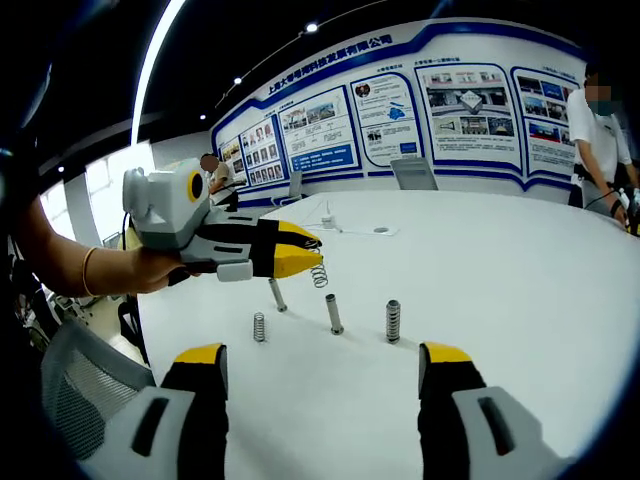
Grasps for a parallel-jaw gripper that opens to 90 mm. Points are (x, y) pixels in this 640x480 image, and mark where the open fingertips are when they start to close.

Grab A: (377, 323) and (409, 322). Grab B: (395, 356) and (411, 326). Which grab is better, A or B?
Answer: A

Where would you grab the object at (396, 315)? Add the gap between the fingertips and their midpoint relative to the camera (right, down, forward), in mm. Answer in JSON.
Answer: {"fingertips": [[377, 324], [409, 323]], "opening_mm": 36, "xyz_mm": [78, 85, 215]}

